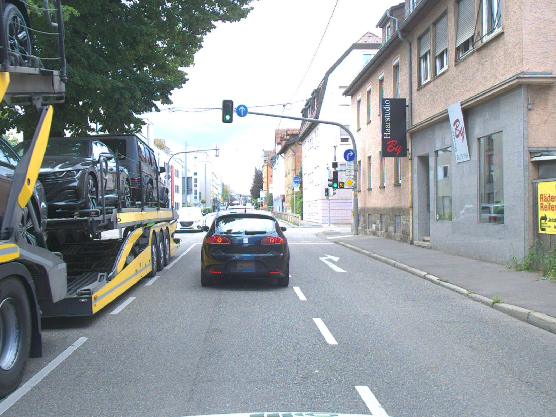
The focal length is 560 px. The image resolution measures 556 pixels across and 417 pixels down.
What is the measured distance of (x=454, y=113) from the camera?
15.5 metres

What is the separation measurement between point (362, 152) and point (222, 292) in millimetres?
19356

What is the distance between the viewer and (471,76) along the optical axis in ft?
48.8

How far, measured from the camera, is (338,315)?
8.10 metres

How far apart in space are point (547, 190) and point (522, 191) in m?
0.74

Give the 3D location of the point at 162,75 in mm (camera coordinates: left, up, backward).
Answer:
(4010, 4392, -19357)

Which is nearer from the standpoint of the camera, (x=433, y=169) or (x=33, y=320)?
(x=33, y=320)

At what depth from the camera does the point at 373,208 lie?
2590 centimetres

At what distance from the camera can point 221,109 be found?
27.2m

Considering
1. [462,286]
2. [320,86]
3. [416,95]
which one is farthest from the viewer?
[320,86]

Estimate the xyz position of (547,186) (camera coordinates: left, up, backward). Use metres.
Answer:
(-5.52, 0.43, -11.65)

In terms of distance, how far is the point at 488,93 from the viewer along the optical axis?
13.4m

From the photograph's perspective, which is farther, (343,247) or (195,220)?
(195,220)

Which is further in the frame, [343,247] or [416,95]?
[343,247]

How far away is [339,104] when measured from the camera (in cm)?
4300

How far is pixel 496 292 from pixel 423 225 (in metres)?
9.66

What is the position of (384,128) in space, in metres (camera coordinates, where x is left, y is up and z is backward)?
(-3.81, 2.74, -20.12)

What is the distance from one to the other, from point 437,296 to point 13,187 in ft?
23.8

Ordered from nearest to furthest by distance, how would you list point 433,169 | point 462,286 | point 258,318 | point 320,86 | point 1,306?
point 1,306 < point 258,318 < point 462,286 < point 433,169 < point 320,86

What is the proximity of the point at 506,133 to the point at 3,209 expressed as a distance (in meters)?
11.1

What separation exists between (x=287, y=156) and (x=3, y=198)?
2701 inches

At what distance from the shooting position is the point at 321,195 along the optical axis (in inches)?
1706

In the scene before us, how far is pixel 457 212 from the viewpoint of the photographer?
16.0m
